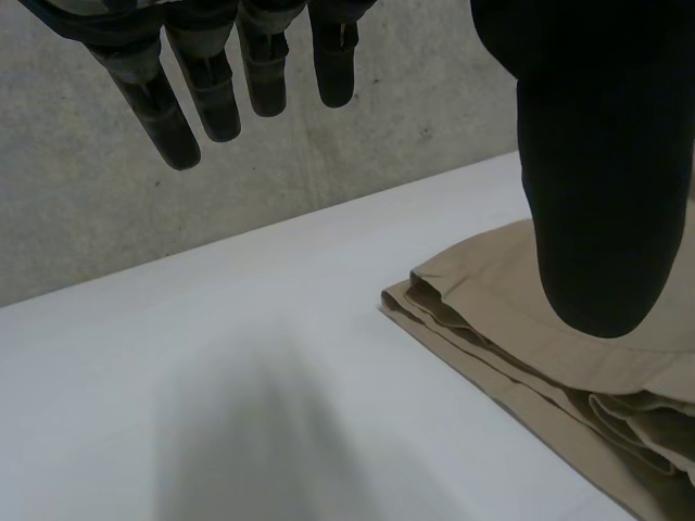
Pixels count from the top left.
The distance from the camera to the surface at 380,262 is 485 millimeters.
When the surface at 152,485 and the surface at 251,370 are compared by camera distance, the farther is the surface at 251,370.
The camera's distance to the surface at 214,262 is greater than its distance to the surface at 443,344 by 206 millimeters.
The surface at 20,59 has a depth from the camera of 480 millimeters.
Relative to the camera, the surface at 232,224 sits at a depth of 624 millimeters.
